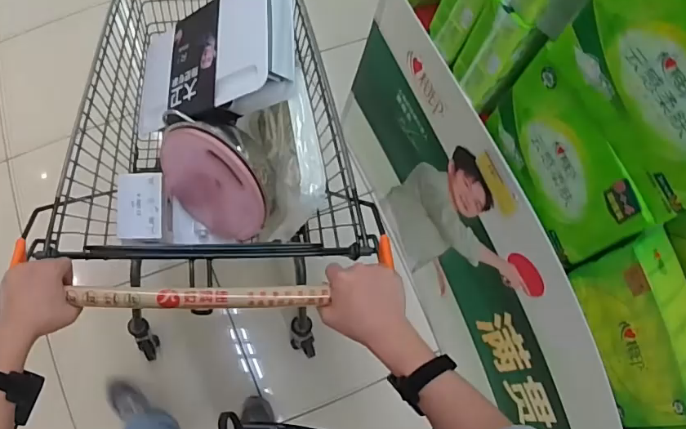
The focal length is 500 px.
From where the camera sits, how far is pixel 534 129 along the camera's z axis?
2.956 feet

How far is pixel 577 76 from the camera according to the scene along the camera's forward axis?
72.9 centimetres

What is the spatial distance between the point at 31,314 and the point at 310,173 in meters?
0.572

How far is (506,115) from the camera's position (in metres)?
0.965

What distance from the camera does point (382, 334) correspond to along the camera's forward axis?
0.552m

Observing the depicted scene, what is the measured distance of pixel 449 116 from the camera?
1103 millimetres

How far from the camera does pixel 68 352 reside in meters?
1.397

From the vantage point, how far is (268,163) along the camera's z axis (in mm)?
1070

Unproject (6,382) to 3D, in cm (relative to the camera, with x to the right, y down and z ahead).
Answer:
(-34.4, 19.2, 42.7)

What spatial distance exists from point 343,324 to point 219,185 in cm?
60.0

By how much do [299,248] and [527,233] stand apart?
52.9 cm

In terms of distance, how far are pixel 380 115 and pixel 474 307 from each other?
2.000 ft

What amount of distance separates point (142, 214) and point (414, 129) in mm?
722

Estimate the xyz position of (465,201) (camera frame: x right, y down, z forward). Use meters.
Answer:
(0.298, -0.027, 1.193)

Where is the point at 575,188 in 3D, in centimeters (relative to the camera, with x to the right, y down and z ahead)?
(43.0, -3.7, 84.6)

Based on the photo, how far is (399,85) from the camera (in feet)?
4.255

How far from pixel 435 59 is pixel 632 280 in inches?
24.23

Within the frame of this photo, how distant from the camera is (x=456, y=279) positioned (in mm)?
1384
